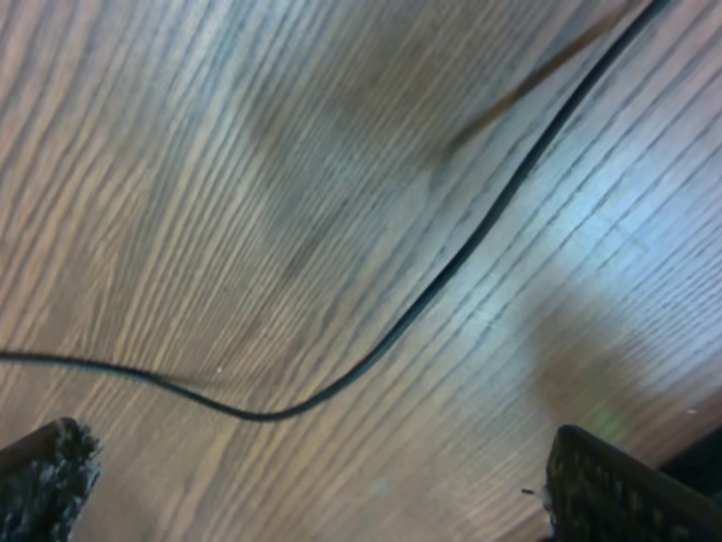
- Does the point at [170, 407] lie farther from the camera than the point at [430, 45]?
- yes
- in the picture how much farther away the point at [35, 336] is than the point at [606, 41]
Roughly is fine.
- 0.07 m
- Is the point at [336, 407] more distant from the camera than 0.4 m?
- no
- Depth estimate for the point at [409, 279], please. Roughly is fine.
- 0.22 m
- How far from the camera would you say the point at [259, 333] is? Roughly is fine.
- 0.24 m
